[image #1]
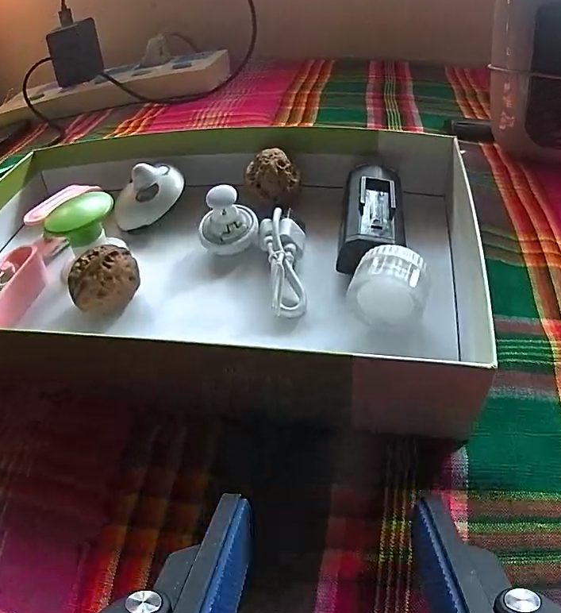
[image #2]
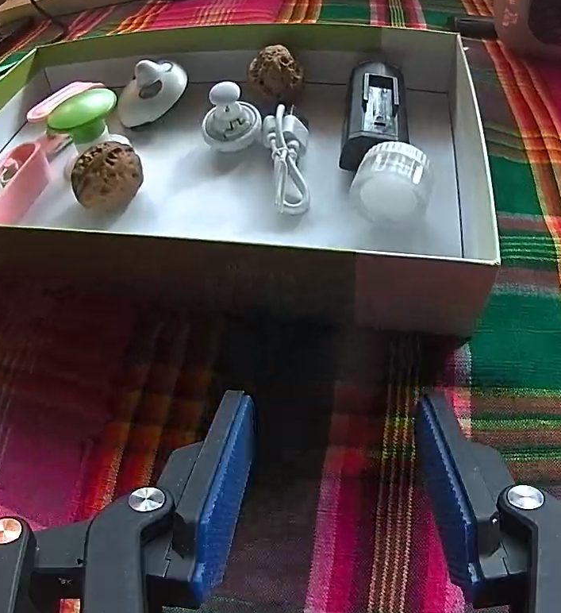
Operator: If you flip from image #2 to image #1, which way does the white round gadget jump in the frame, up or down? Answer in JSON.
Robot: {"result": "down"}
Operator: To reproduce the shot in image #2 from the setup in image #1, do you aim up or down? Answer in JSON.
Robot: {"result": "down"}
